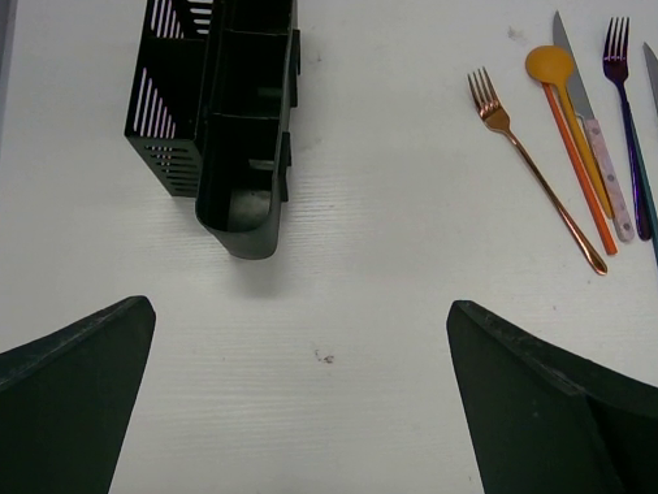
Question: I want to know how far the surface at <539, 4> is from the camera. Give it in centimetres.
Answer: 49.9 cm.

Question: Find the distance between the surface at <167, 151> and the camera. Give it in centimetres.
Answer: 34.4 cm.

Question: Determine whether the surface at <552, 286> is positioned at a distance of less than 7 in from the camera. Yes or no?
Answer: No.

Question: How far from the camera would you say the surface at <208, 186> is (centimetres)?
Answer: 36.0 cm.

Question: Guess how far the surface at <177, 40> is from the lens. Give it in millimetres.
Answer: 345 mm.

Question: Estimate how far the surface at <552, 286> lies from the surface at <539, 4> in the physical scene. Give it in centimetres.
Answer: 27.9 cm.

